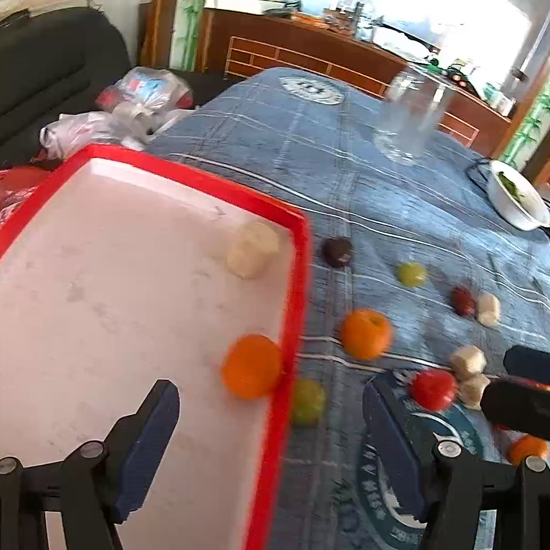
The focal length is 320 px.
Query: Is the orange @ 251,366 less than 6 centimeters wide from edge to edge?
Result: Yes.
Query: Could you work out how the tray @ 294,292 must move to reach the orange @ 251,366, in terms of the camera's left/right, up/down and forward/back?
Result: 2.6 centimeters to the left / 4.0 centimeters down / 5.1 centimeters back.
